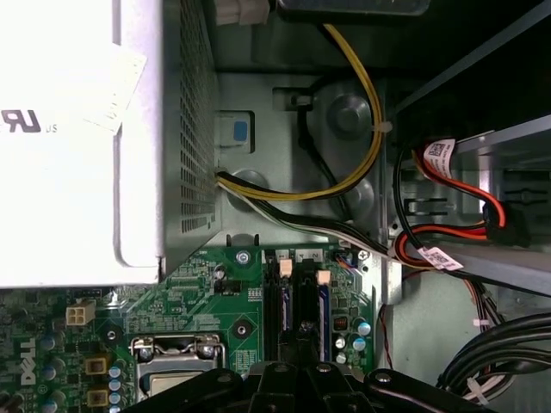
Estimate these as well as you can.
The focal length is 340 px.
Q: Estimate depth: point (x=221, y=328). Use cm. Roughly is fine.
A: ~20 cm
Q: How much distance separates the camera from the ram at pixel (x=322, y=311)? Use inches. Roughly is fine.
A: ~7 in
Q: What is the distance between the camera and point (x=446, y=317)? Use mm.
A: ~232 mm
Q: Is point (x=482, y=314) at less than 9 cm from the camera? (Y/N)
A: N
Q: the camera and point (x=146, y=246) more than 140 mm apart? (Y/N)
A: N
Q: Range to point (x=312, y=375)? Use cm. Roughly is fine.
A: ~10 cm
